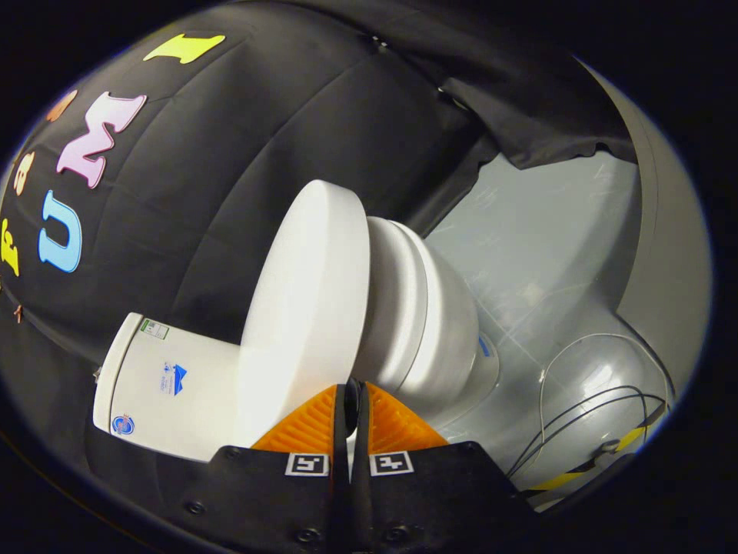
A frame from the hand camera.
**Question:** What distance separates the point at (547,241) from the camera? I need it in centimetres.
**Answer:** Roughly 53.4 cm.

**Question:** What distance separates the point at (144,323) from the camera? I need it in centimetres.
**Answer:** Roughly 36.7 cm.

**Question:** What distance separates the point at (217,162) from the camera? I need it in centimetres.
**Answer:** Roughly 51.0 cm.

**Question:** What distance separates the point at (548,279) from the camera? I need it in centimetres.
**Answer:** Roughly 48.7 cm.

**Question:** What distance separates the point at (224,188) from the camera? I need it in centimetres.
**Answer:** Roughly 55.5 cm.

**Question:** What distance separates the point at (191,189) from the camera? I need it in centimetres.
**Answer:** Roughly 51.7 cm.

